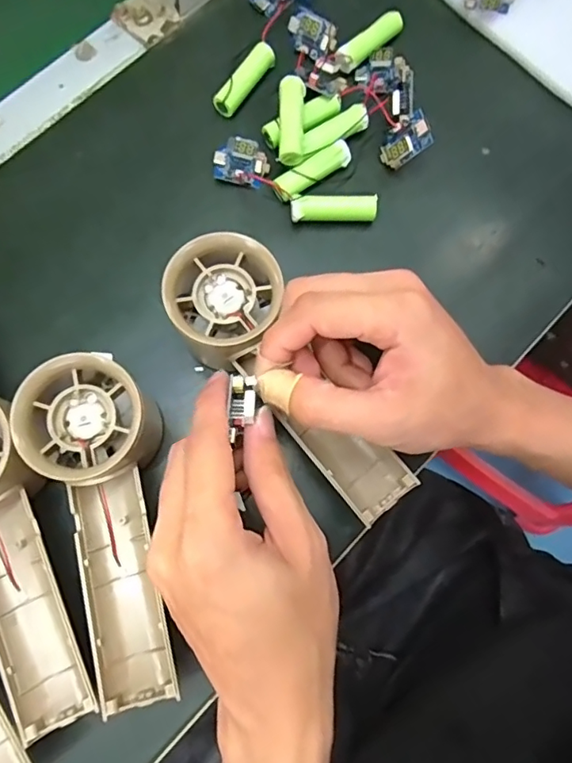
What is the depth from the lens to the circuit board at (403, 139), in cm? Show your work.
Edge pixels: (380, 160), (428, 124)
Physical size across the line of sight ≈ 3.6 cm
Apparent size = √((428 - 380)² + (160 - 124)²) = 60 px
Focal length ≈ 530 px
Depth = focal length × physical size / apparent size = 530 × 3.6 / 60 = 31.8 cm
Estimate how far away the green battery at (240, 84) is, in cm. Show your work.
Edge pixels: (271, 47), (217, 112)
Physical size across the line of sight ≈ 5.3 cm
Apparent size = √((271 - 217)² + (112 - 47)²) = 85 px
Depth = focal length × physical size / apparent size = 530 × 5.3 / 85 = 33.0 cm
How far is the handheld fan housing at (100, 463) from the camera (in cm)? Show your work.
Edge pixels: (64, 353), (176, 699)
Physical size across the line of sight ≈ 17.3 cm
Apparent size = √((176 - 64)² + (699 - 353)²) = 364 px
Depth = focal length × physical size / apparent size = 530 × 17.3 / 364 = 25.2 cm
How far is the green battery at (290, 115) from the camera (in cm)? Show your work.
Edge pixels: (292, 75), (291, 166)
Physical size across the line of sight ≈ 5.4 cm
Apparent size = √((292 - 291)² + (166 - 75)²) = 91 px
Depth = focal length × physical size / apparent size = 530 × 5.4 / 91 = 31.5 cm
